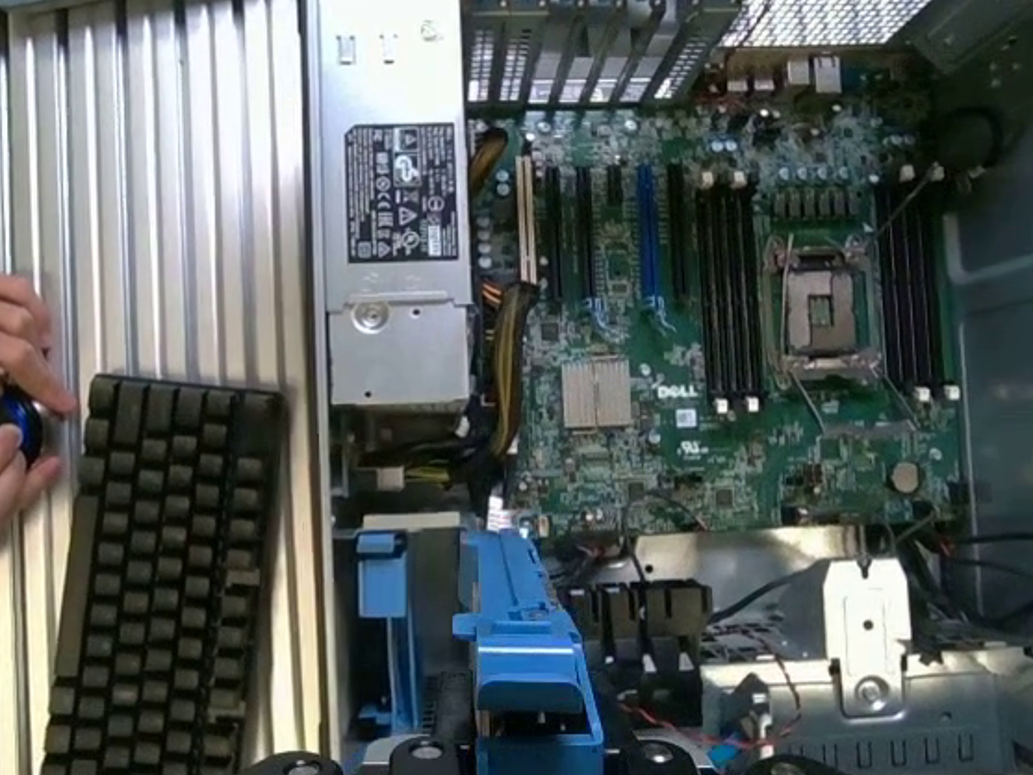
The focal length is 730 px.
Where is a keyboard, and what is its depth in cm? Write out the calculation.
Position in the image: (167, 547)
Edges: (62, 608), (255, 632)
Span in the image = √((255 − 62)² + (632 − 608)²) = 194 px
Real span ≈ 12.3 cm
Distance = focal length × real span / span in the image = 730 × 12.3 / 194 = 46.3 cm
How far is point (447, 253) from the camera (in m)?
0.335
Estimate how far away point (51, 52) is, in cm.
50.4
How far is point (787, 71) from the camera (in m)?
0.471
